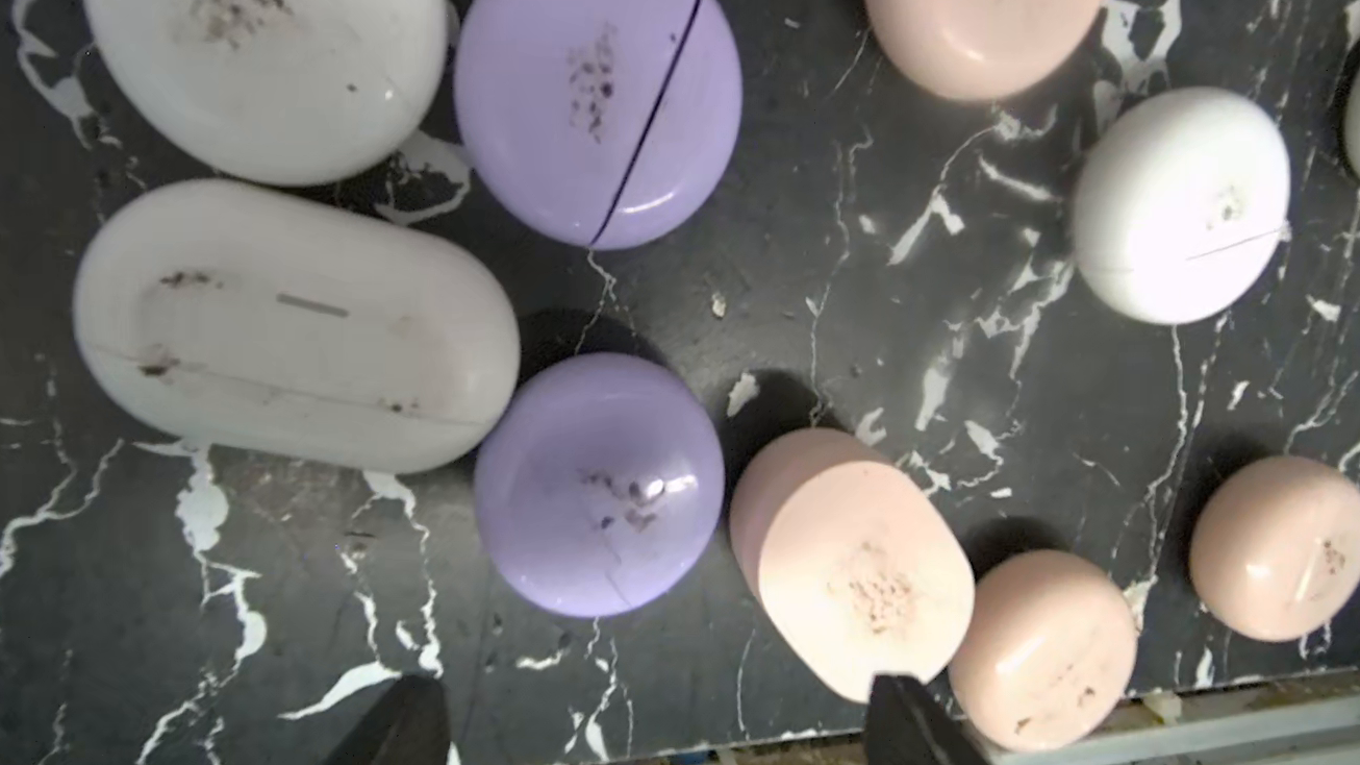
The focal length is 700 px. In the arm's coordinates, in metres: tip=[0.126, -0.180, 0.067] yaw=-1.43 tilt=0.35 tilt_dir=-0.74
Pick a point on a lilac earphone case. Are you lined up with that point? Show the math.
Lilac earphone case: pixel (600, 480)
Spot straight below the gripper: (607, 550)
Offset right in the picture ≈ -0.001 m
Offset up in the picture ≈ 0.013 m
Picture right, in the arm's axes = (cos(yaw), sin(yaw)) = (cos(-1.43), sin(-1.43)) = (0.140, -0.990)
Picture up, in the arm's axes = (-sin(yaw), cos(yaw)) = (0.990, 0.140)
Move = offset right × picture right + offset up × picture up = -0.001 × (0.140, -0.990) + 0.013 × (0.990, 0.140) = (0.013, 0.003) m
Target = tip + move = (0.126, -0.180) + (0.013, 0.003) = (0.139, -0.177) m
Length of the move = √(0.013² + 0.003²) = 0.013 m
Lined up (within 0.02 m)? 0.013 < 0.02, so yes
